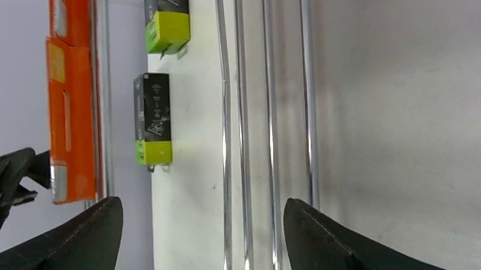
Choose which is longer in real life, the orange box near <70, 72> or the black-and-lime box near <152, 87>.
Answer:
the black-and-lime box
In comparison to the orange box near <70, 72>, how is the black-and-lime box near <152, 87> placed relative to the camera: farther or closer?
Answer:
farther
